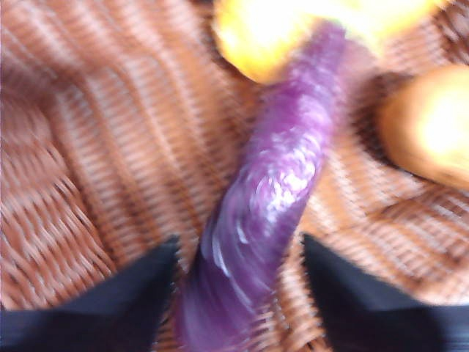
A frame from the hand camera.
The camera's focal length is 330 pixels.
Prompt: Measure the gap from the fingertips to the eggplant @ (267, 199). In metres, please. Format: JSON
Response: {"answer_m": 0.033}

